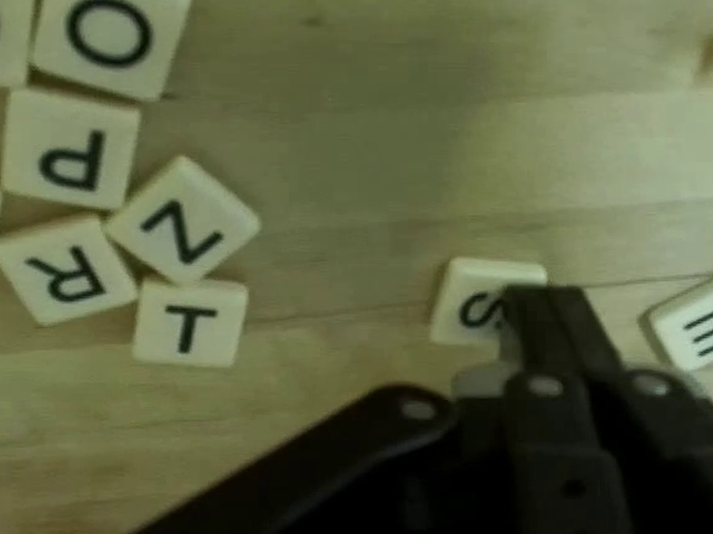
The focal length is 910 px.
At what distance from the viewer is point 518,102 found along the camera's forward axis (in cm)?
14.6

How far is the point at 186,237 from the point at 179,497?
0.077m

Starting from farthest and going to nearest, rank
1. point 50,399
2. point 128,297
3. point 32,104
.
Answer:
point 50,399
point 128,297
point 32,104

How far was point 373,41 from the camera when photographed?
0.137m

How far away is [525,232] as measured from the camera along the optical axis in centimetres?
16.4

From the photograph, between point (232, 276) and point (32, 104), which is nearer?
point (32, 104)

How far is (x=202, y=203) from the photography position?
147 mm

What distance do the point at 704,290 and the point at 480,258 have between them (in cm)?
4.6

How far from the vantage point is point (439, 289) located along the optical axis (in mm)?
170

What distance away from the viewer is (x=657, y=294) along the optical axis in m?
0.177

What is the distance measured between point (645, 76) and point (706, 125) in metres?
0.016

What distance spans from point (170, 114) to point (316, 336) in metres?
0.054

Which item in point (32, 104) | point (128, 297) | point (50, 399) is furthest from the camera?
point (50, 399)

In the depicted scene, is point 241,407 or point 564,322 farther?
point 241,407

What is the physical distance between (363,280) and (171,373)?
4.3cm

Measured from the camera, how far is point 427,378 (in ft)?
0.610

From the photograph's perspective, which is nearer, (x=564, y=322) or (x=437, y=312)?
(x=564, y=322)

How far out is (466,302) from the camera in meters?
0.173

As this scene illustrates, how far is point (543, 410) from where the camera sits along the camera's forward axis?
120 millimetres

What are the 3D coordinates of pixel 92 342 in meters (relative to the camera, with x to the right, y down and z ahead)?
(-0.049, 0.014, 0.170)

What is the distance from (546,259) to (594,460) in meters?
0.072

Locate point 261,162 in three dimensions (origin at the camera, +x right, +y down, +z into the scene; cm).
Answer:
(-1.6, -1.7, 14.9)

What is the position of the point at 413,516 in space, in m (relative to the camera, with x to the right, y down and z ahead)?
(0.008, 0.033, 0.122)
